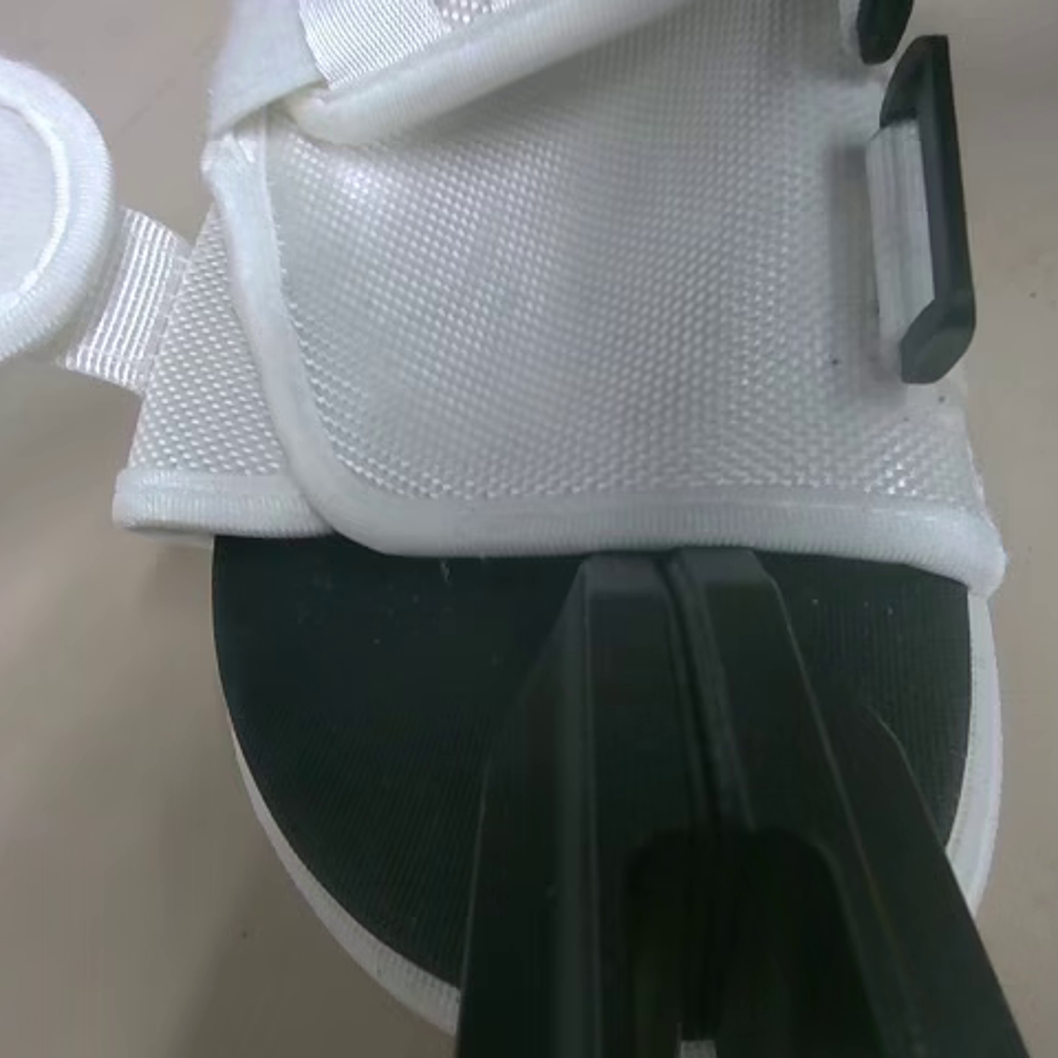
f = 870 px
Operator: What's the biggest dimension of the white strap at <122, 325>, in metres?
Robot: 0.023 metres
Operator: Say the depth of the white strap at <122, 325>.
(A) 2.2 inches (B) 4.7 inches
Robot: (B)
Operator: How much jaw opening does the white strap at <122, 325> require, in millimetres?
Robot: 10 millimetres
